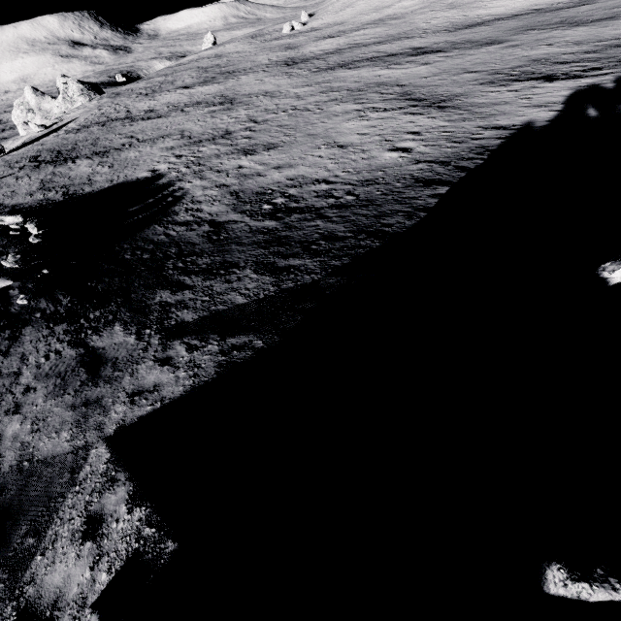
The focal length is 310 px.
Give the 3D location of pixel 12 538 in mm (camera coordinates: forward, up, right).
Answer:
(5363, -3930, -5154)

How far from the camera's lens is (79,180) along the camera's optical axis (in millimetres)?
26656

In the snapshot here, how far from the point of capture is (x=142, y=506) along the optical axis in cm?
441

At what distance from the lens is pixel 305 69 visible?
4788cm

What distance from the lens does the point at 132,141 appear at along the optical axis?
34.5 meters

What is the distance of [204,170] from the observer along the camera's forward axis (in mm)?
23672

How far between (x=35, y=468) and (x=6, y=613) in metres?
3.13

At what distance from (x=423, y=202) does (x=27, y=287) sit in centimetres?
1724

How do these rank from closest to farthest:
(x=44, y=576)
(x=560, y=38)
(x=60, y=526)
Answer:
(x=44, y=576), (x=60, y=526), (x=560, y=38)

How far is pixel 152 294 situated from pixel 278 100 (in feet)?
111

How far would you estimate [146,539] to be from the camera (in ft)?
12.8

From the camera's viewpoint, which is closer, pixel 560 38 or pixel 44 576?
pixel 44 576

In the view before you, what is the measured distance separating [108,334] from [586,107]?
27.9 meters

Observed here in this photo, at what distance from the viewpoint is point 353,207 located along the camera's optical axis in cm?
1466

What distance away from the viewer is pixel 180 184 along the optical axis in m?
22.3

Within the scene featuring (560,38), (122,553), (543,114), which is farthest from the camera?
(560,38)

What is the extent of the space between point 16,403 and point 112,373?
269 centimetres

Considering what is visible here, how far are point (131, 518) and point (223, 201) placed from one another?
1755cm

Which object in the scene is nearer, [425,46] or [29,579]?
[29,579]

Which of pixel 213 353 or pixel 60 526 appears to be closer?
pixel 60 526

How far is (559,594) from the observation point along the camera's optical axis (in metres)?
1.82

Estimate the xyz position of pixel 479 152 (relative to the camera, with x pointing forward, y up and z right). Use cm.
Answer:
(1656, 841, 903)

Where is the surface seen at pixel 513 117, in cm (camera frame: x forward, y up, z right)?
(1969, 1221, 1289)
